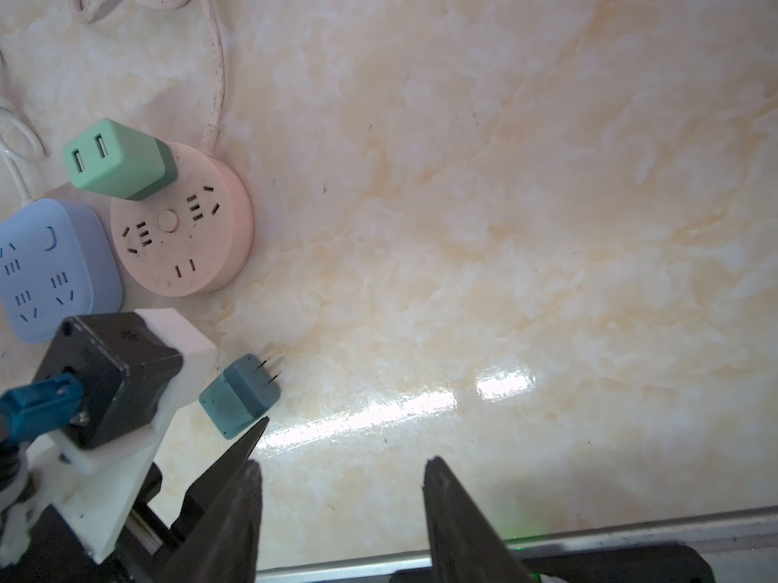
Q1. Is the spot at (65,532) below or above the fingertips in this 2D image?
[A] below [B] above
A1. [A] below

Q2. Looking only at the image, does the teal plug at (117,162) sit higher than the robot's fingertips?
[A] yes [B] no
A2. [A] yes

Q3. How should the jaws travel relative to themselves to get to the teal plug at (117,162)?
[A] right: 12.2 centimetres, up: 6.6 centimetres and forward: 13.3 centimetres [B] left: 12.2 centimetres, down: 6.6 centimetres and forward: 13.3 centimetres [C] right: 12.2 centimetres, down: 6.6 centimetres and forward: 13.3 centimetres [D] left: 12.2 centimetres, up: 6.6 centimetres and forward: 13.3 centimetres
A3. [D] left: 12.2 centimetres, up: 6.6 centimetres and forward: 13.3 centimetres

